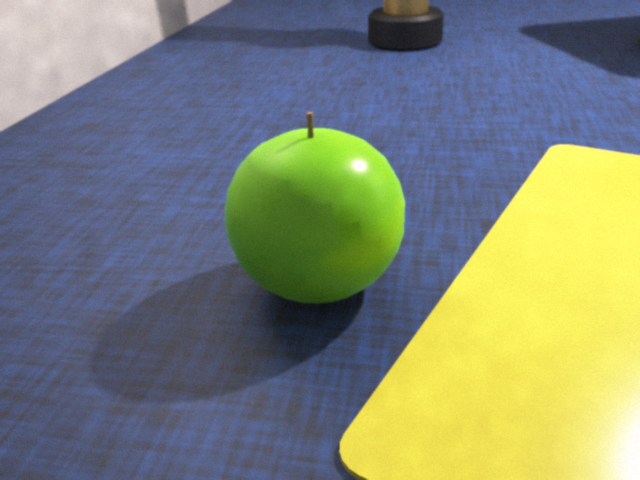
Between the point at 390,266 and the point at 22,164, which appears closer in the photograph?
the point at 390,266

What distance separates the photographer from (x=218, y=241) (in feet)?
1.042

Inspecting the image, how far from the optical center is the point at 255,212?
232 millimetres

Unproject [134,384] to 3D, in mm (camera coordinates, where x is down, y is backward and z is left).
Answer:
(54, -228, 70)

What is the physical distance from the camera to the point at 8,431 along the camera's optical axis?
21.1 cm

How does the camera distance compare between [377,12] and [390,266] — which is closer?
[390,266]

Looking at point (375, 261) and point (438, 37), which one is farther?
point (438, 37)

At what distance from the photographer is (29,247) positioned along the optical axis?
32.1 cm

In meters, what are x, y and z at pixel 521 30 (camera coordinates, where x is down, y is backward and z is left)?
(-0.245, -0.708, -0.235)

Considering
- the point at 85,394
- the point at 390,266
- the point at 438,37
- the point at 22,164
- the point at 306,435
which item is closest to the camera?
the point at 306,435

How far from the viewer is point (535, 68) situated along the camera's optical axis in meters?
0.570

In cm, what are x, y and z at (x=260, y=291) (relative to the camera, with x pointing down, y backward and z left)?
(2.4, -27.7, 2.7)

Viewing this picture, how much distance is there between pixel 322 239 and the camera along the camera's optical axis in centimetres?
22.6

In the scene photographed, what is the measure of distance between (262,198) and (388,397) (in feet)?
0.283

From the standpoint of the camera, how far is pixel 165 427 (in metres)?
0.209

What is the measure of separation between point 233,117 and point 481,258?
0.269 metres

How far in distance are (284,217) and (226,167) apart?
0.609 feet

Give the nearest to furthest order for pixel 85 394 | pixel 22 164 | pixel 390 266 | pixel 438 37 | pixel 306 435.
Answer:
pixel 306 435 → pixel 85 394 → pixel 390 266 → pixel 22 164 → pixel 438 37

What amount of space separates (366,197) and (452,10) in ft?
2.265

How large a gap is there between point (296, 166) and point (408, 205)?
0.128 m

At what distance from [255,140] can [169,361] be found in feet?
0.773

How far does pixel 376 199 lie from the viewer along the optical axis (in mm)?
233

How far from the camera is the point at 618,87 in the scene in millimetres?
510
